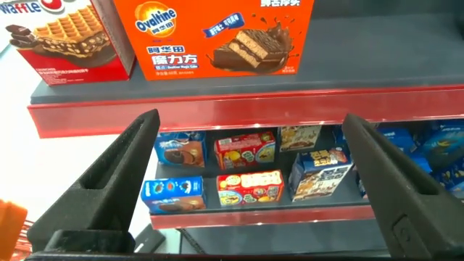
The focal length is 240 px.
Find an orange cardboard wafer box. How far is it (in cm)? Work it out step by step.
Position in the image: (217, 36)
Opposite edges: (130, 40), (304, 40)
Size in the image = 304 - 130 = 174 px
True size ≈ 17.2 cm
Distance = focal length × true size / size in the image = 240 × 17.2 / 174 = 23.7 cm
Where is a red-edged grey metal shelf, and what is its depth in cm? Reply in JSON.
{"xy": [239, 109], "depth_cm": 26.8}
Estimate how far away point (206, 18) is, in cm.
21.4
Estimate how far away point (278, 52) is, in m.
0.245
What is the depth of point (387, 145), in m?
0.096
